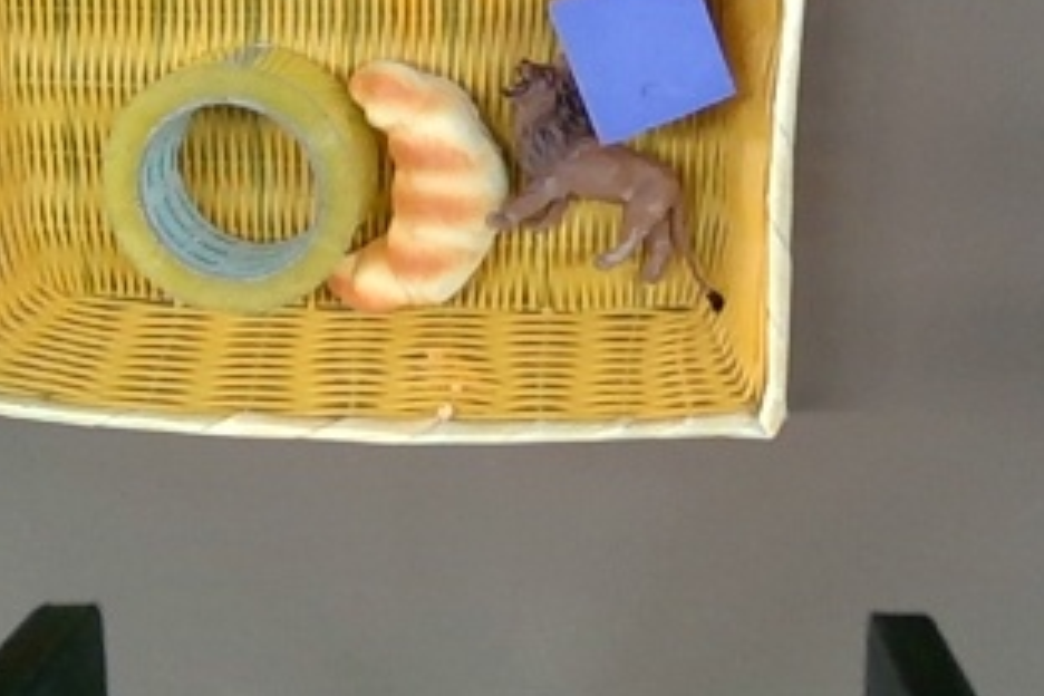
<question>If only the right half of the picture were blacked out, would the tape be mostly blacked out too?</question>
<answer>no</answer>
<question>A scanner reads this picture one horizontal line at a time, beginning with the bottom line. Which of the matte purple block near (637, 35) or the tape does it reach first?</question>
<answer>the tape</answer>
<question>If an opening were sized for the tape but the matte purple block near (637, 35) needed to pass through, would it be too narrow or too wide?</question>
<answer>too wide</answer>
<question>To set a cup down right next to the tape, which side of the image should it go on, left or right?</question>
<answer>left</answer>
